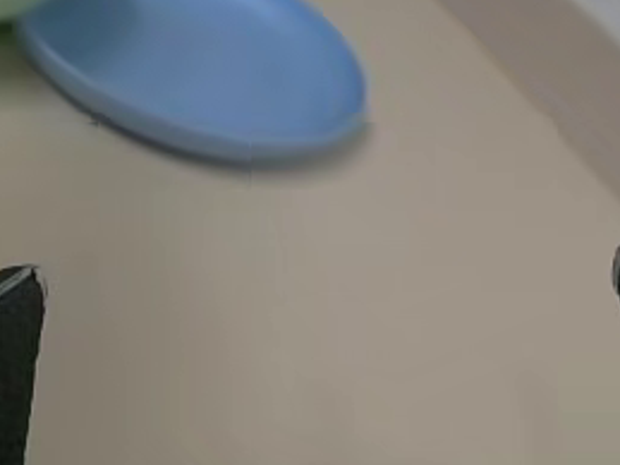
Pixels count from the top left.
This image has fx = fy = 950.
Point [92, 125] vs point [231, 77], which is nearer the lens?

Point [92, 125].

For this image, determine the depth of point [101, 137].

Approx. 0.398 meters.

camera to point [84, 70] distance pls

Approx. 0.421 meters.

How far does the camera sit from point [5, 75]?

Approx. 0.403 meters.

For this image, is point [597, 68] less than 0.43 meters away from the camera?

No.

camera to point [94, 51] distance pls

Approx. 0.439 meters.

